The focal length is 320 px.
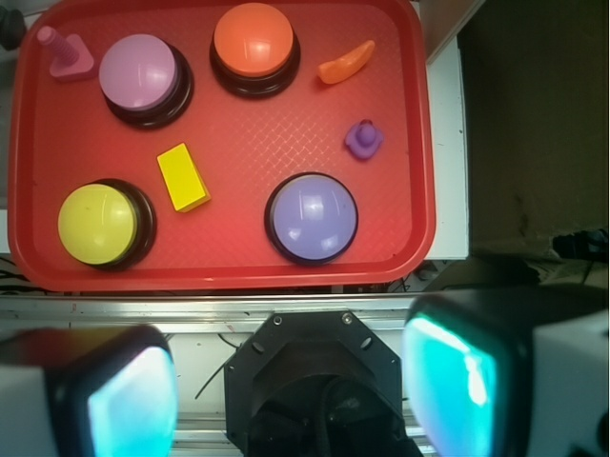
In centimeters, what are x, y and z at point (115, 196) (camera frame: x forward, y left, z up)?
(26.4, 14.9, 3.1)

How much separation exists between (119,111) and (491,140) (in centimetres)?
36.4

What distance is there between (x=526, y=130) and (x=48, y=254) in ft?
1.54

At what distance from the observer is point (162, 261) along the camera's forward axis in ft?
0.96

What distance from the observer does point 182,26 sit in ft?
0.98

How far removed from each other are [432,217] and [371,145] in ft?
0.29

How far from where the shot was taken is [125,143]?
294 mm

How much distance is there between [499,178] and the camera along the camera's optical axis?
0.31m

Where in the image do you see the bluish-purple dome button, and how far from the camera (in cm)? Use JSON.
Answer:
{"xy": [312, 217], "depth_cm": 26.7}

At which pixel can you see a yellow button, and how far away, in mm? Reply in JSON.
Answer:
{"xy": [98, 226], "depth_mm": 257}

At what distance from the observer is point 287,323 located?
10.61 inches

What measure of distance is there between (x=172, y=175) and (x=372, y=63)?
224mm

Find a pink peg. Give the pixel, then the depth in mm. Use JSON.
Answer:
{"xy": [63, 52], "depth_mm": 269}

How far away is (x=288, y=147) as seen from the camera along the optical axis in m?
0.30

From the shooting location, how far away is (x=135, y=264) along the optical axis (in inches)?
11.39

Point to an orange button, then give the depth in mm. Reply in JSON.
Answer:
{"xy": [254, 43], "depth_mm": 269}

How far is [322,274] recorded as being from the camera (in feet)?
0.95

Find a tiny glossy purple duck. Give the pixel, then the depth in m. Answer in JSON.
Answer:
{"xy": [362, 140], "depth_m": 0.283}

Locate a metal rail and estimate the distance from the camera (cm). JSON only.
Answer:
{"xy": [220, 307], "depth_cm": 28.8}

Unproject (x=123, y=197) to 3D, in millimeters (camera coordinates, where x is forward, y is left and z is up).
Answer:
(266, 143, 31)
